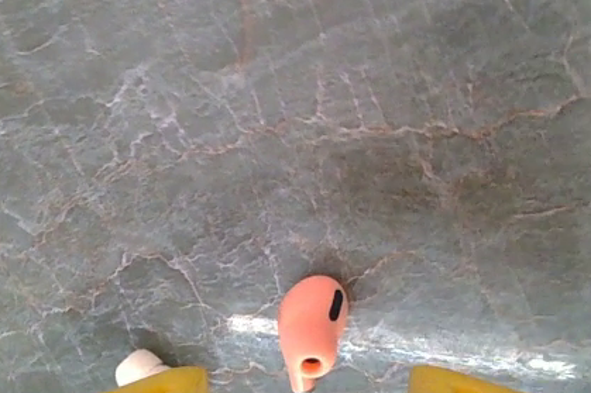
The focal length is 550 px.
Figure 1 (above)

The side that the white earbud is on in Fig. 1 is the left.
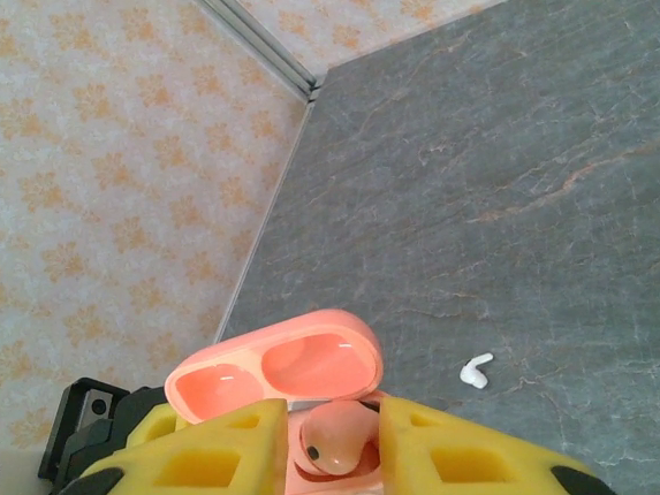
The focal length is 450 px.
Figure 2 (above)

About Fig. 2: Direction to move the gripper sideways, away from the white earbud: left.
